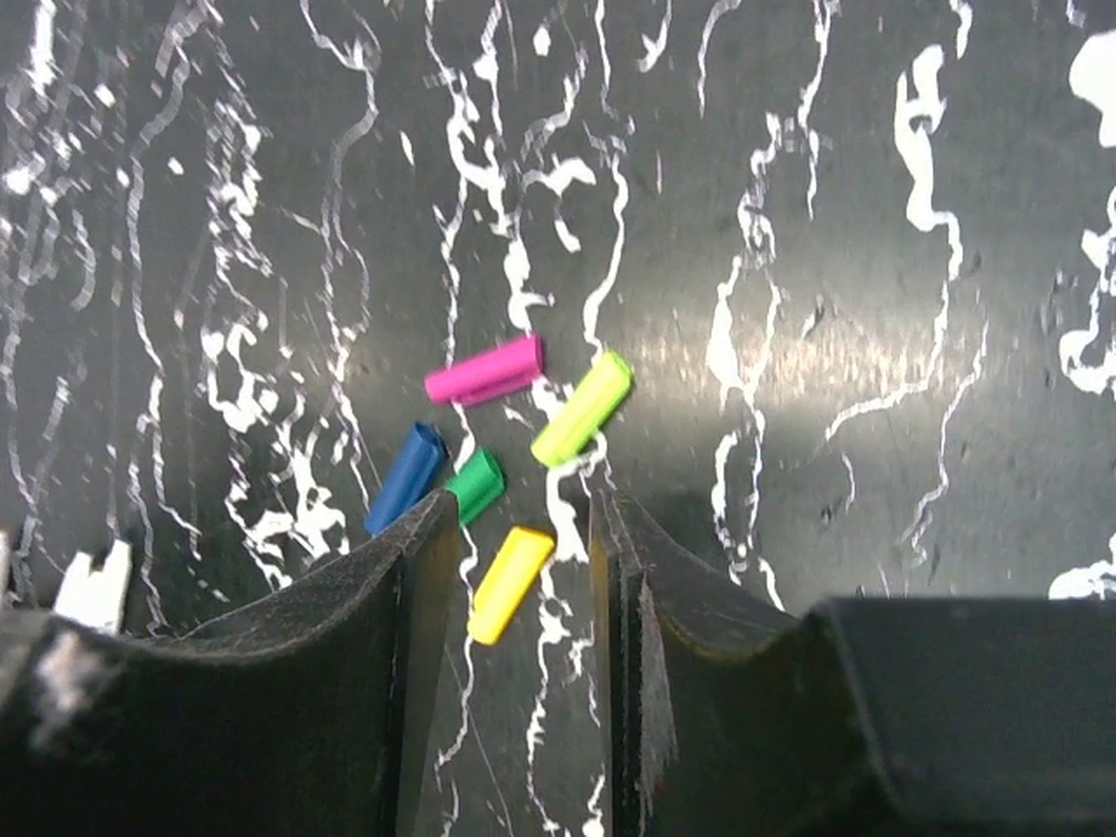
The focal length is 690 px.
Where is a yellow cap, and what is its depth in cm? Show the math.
Position in the image: (525, 550)
Edge pixels: (473, 635), (536, 533)
Size in the image = √((536 − 473)² + (635 − 533)²) = 120 px
Real size ≈ 4.2 cm
Distance from the camera = focal length × real size / size in the image = 690 × 4.2 / 120 = 24.1 cm
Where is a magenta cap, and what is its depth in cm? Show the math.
Position in the image: (506, 367)
Edge pixels: (431, 398), (541, 354)
Size in the image = √((541 − 431)² + (398 − 354)²) = 118 px
Real size ≈ 4.1 cm
Distance from the camera = focal length × real size / size in the image = 690 × 4.1 / 118 = 24.0 cm
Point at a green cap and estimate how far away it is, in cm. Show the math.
Position in the image: (478, 483)
Edge pixels: (459, 472), (490, 503)
Size in the image = √((490 − 459)² + (503 − 472)²) = 44 px
Real size ≈ 1.5 cm
Distance from the camera = focal length × real size / size in the image = 690 × 1.5 / 44 = 23.5 cm
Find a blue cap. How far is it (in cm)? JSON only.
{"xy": [421, 457], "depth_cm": 23.3}
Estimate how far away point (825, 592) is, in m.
0.210
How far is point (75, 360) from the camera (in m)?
0.285
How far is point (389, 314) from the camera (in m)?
0.248
